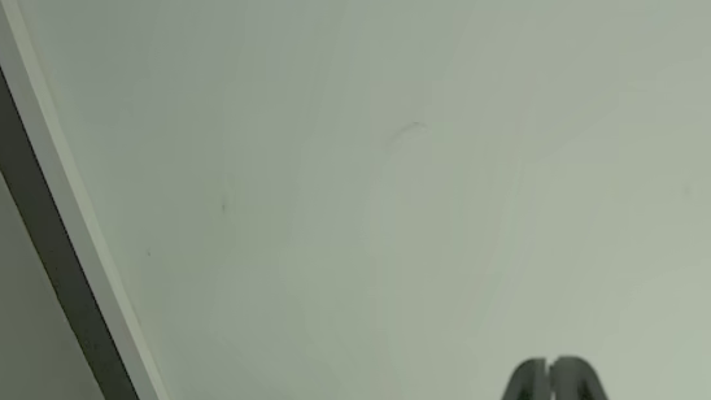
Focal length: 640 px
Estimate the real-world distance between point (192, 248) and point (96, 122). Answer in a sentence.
Going straight from point (192, 248) to point (96, 122) covers 131mm.
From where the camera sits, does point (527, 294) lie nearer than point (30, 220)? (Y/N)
Y.
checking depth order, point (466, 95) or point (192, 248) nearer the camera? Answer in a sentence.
Measured from the camera, the closer of point (466, 95) and point (192, 248) is point (466, 95).
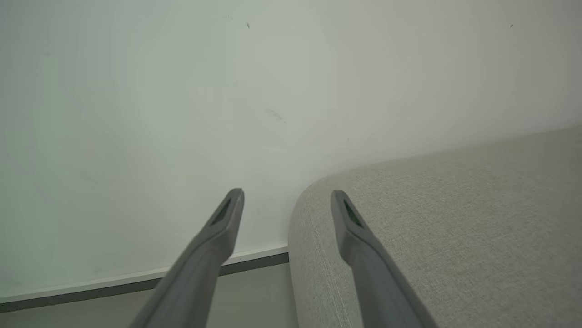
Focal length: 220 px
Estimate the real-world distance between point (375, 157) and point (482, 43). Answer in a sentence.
Going straight from point (375, 157) to point (482, 43) covers 319mm.
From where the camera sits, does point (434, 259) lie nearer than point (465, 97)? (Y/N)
Y.
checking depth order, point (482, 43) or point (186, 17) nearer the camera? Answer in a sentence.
Measured from the camera, the closer of point (482, 43) and point (186, 17) is point (186, 17).
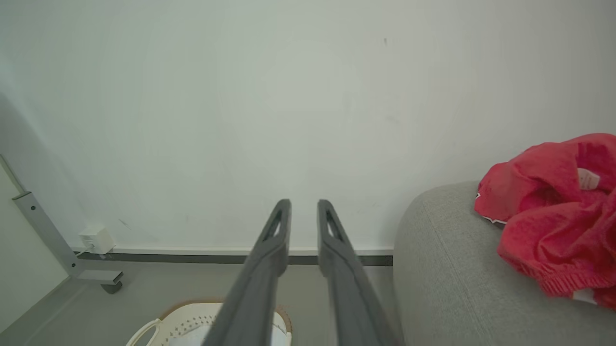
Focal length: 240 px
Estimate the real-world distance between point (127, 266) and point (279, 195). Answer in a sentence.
Going straight from point (127, 266) to point (279, 195) covers 699mm.
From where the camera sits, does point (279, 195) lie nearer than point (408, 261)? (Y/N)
N.
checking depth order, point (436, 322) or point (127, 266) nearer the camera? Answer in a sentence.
Measured from the camera, the closer of point (436, 322) and point (127, 266) is point (436, 322).
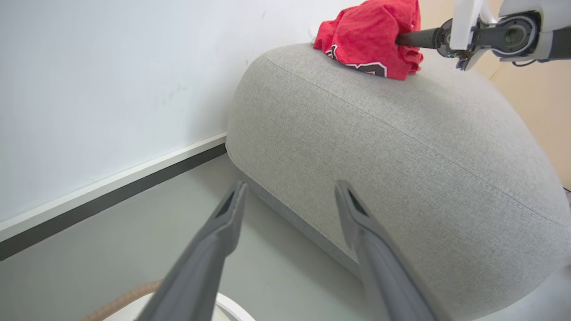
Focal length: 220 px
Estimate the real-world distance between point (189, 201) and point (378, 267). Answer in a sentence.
Going straight from point (189, 201) to point (378, 267) covers 508mm.
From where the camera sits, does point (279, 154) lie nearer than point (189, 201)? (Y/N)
Y.
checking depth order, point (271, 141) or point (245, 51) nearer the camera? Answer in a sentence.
Measured from the camera, the closer of point (271, 141) and point (245, 51) is point (271, 141).
